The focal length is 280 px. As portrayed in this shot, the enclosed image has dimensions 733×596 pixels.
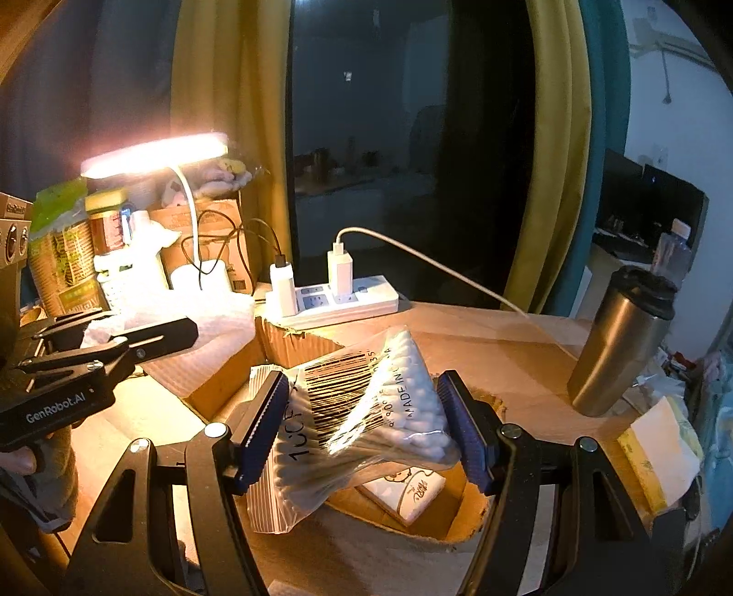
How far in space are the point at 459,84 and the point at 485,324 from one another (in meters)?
0.72

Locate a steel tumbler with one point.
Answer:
[623,339]

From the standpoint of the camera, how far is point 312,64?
0.51 meters

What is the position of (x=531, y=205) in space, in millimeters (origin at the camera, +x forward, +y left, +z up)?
(664, -477, 268)

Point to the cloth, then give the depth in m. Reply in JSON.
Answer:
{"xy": [216, 326], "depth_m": 0.150}

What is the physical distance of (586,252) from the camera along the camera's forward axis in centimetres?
71.8

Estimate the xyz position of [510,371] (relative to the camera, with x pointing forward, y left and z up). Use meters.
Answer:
(0.311, -0.185, -0.090)

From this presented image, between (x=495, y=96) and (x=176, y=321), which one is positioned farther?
(x=495, y=96)

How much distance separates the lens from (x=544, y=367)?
31.0cm

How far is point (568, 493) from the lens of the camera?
5.0 centimetres

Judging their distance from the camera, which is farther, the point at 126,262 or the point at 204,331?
the point at 126,262

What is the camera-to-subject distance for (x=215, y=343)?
0.15 m

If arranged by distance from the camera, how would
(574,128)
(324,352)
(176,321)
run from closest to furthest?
1. (176,321)
2. (324,352)
3. (574,128)

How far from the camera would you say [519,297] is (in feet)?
2.65

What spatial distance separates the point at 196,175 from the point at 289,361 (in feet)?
1.11

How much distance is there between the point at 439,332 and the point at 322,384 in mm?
300

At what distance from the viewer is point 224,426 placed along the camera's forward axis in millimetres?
73

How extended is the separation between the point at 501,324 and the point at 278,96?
1.667 feet

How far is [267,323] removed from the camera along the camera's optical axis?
0.29m
